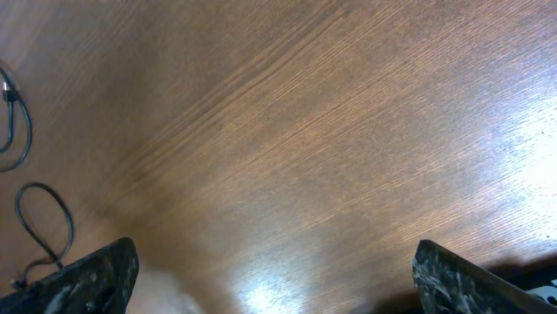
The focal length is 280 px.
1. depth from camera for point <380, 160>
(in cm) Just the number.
30.8
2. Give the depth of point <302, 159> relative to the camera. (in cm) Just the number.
33.6
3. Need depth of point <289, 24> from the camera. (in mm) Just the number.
305
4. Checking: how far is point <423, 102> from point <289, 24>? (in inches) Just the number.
6.3
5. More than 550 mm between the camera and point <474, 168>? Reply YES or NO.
NO.
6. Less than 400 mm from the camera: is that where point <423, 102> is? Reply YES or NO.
YES.
